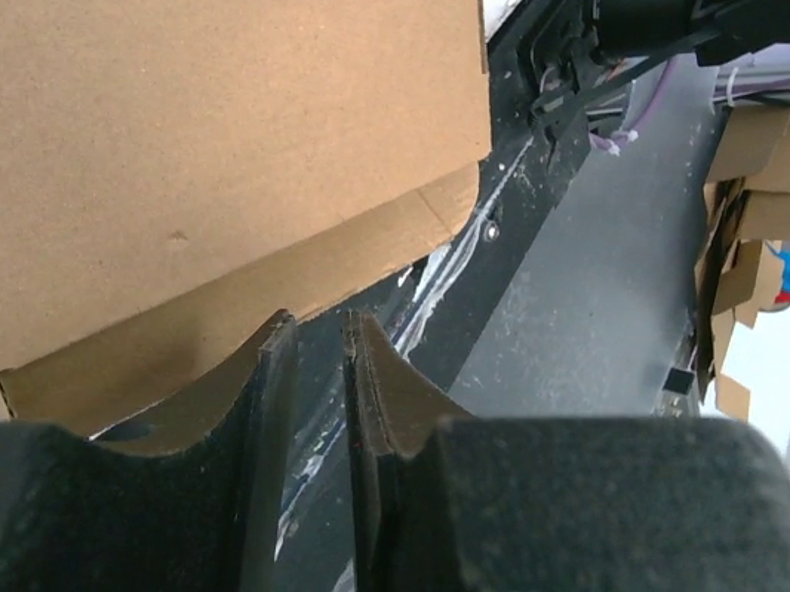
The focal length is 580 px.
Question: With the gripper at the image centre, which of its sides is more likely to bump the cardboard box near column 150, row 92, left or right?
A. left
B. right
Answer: A

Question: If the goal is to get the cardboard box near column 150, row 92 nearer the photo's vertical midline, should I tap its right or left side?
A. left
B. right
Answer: A

